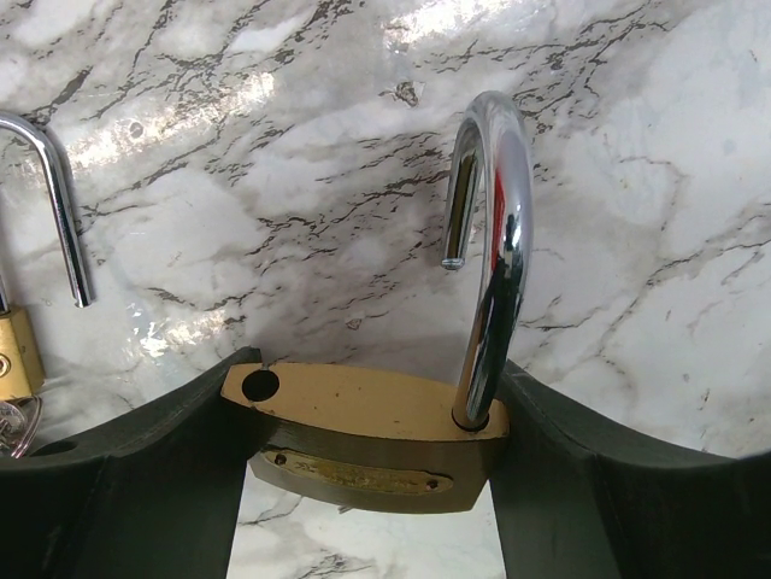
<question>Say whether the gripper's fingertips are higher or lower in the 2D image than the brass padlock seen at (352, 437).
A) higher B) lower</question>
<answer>A</answer>
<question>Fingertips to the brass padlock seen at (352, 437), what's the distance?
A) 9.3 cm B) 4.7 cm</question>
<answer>B</answer>
